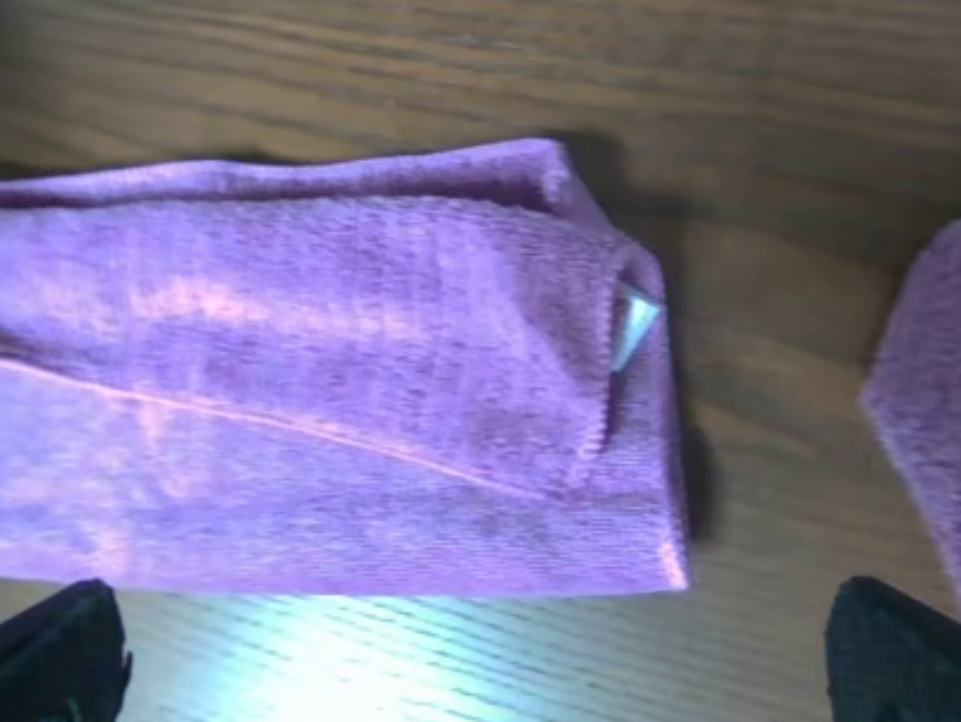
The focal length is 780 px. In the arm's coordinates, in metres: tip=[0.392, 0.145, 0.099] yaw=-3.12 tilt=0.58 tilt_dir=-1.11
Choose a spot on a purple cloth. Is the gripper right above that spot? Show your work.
Purple cloth: at (209, 376)
Going straight down, the gripper lands at: (565, 542)
Error right in the image ≈ -0.099 m
Error up in the image ≈ 0.040 m
Image right, in the arm's axes = (cos(yaw), sin(yaw)) = (cos(-3.12), sin(-3.12)) = (-1.000, -0.022)
Image up, in the arm's axes = (-sin(yaw), cos(yaw)) = (0.022, -1.000)
Move = error right * image right + error up * image up = -0.099 * (-1.000, -0.022) + 0.040 * (0.022, -1.000) = (0.100, -0.038) m
Target = tip + move = (0.392, 0.145) + (0.100, -0.038) = (0.492, 0.107) m
Length of the move = sqrt(0.100^2 + (-0.038)^2) = 0.107 m
Lined up (within 0.02 m)? 0.107 >= 0.02, so no
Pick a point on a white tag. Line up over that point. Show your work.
White tag: at (639, 304)
Going straight down, the gripper lands at: (565, 542)
Error right in the image ≈ 0.017 m
Error up in the image ≈ 0.055 m
Image right, in the arm's axes = (cos(yaw), sin(yaw)) = (cos(-3.12), sin(-3.12)) = (-1.000, -0.022)
Image up, in the arm's axes = (-sin(yaw), cos(yaw)) = (0.022, -1.000)
Move = error right * image right + error up * image up = 0.017 * (-1.000, -0.022) + 0.055 * (0.022, -1.000) = (-0.016, -0.055) m
Target = tip + move = (0.392, 0.145) + (-0.016, -0.055) = (0.376, 0.090) m
Length of the move = sqrt((-0.016)^2 + (-0.055)^2) = 0.057 m
Lined up before the move (within 0.02 m)? 0.057 >= 0.02, so no
